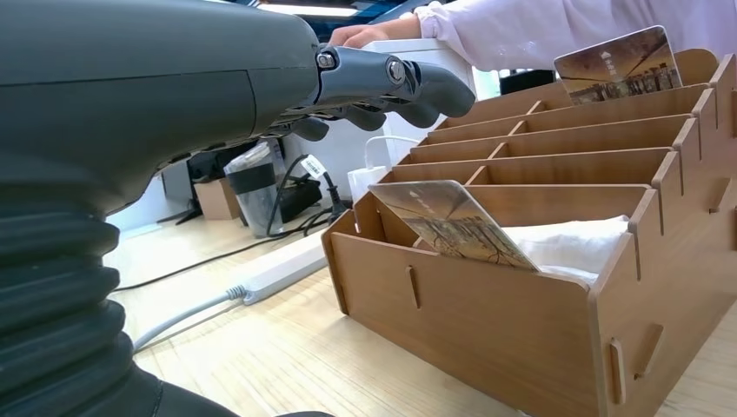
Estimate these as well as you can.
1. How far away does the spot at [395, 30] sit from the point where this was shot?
54 cm
